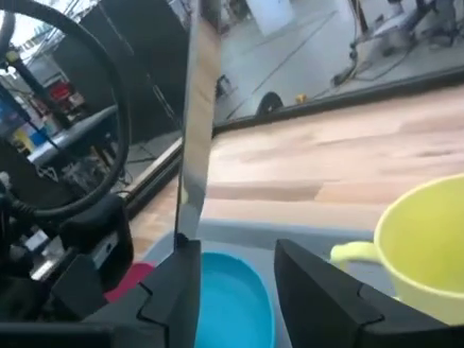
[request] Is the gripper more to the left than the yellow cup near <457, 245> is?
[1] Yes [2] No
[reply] [1]
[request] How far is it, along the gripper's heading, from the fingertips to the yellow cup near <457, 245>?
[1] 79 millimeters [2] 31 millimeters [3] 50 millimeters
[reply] [1]
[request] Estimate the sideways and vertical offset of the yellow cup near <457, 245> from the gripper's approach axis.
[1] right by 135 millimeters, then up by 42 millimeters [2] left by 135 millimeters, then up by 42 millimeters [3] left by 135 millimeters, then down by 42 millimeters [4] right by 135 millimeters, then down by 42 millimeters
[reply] [4]
